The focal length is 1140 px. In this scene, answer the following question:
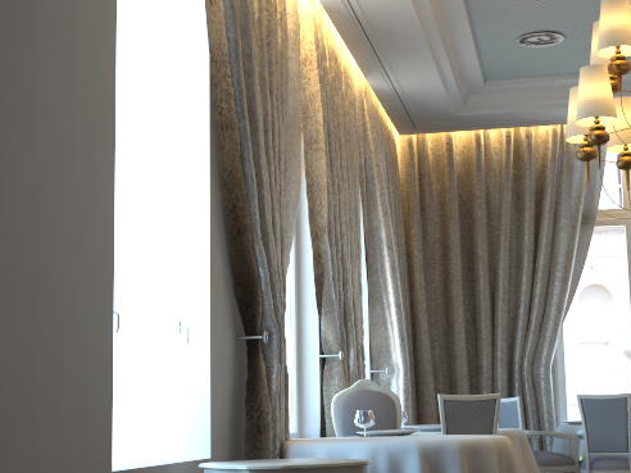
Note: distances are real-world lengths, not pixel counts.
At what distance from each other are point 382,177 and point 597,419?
3069 millimetres

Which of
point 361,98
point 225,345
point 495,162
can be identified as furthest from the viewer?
point 495,162

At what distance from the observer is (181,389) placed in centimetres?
620

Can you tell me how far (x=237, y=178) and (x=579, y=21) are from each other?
4.61 meters

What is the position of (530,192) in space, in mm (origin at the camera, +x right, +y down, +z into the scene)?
(2339, -475, 12310)

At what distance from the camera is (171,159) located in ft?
21.0

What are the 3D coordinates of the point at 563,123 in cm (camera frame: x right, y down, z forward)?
(271, -123, 1232)

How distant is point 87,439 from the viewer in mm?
4564

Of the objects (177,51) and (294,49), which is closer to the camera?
(177,51)

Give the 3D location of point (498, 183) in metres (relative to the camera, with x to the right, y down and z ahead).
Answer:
(2.04, -0.59, 12.62)

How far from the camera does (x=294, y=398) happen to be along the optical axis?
8.84 meters

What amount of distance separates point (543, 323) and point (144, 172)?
6649 mm

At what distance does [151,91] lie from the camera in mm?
6495

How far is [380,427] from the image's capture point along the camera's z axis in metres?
8.00

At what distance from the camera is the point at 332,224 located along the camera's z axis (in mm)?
8873

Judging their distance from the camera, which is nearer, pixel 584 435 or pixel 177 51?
pixel 177 51

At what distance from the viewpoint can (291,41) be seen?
321 inches

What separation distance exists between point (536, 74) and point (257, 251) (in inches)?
226

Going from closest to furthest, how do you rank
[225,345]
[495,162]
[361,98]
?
[225,345] → [361,98] → [495,162]

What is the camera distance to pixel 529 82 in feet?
37.7

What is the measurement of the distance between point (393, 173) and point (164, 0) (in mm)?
5630

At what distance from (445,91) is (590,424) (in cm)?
350

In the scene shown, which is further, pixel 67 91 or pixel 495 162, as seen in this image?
pixel 495 162
